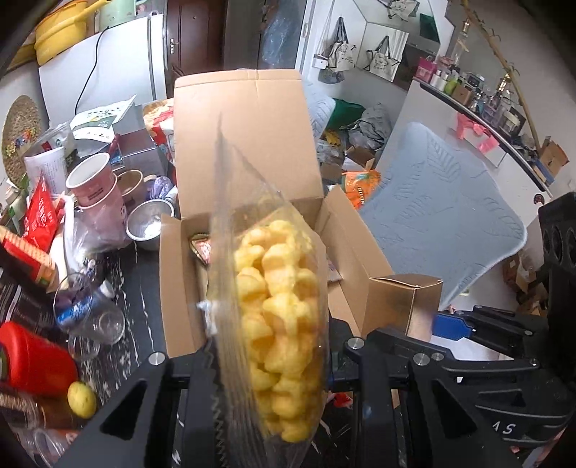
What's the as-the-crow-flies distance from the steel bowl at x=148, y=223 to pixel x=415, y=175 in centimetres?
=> around 63.6 cm
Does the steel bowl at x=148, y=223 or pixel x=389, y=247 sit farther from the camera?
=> pixel x=389, y=247
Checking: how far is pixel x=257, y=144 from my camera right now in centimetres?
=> around 31.2 cm
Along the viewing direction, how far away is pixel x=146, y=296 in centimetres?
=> around 30.3 cm
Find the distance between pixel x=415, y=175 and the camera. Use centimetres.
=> around 49.4 cm
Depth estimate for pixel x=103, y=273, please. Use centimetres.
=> around 29.7 cm
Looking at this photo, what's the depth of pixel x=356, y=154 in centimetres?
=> around 164.5 cm
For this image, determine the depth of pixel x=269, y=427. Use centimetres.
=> around 6.6 cm
